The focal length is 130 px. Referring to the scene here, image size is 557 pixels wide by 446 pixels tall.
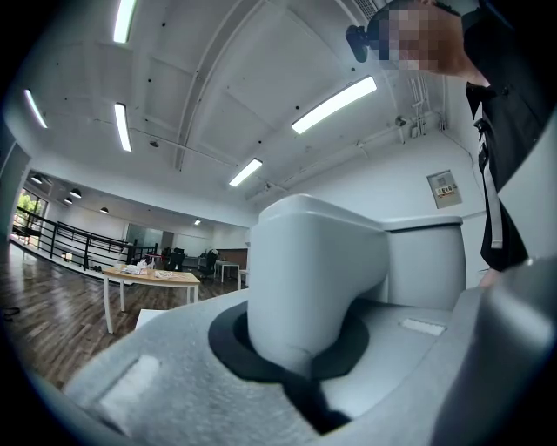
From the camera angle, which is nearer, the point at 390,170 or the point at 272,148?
the point at 390,170

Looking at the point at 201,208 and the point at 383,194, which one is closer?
the point at 383,194

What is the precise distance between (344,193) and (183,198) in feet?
12.448

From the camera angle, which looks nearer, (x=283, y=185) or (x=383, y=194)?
(x=383, y=194)

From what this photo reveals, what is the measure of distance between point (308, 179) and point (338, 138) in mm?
1150

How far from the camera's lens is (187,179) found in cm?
309.2

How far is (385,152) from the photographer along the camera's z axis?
5.675ft

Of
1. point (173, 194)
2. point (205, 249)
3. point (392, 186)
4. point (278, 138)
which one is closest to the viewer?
point (392, 186)

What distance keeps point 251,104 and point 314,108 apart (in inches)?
40.42

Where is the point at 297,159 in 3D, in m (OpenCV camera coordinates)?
(0.353, -1.272, 2.610)

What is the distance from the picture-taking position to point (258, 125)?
1.932 metres

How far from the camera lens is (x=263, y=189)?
3587 millimetres

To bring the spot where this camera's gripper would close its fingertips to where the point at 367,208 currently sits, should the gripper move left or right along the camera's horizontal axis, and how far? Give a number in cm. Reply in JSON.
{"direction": "right", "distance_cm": 141.9}

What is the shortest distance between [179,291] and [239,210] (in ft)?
9.108

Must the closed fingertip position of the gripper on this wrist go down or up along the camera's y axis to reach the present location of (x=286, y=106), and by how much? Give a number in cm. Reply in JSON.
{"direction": "up", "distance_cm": 173.5}

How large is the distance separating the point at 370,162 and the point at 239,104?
233.7cm

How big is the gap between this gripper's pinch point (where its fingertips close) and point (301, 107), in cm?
227.9

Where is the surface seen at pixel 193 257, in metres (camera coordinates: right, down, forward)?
(-3.138, 1.347, 4.167)

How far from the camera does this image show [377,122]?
4.891 ft

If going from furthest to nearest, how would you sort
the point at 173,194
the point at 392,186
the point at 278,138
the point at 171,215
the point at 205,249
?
1. the point at 205,249
2. the point at 171,215
3. the point at 173,194
4. the point at 278,138
5. the point at 392,186

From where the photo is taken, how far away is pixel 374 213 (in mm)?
1824

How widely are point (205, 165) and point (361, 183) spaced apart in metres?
3.437

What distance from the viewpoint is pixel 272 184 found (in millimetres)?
3055

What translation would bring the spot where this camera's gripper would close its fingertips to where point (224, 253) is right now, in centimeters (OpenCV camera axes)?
(-243.2, 136.2, 521.4)

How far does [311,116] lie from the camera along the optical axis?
1.274 metres

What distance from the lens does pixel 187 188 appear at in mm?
3075

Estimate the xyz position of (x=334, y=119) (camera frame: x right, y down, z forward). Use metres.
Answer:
(0.836, -1.553, 1.655)
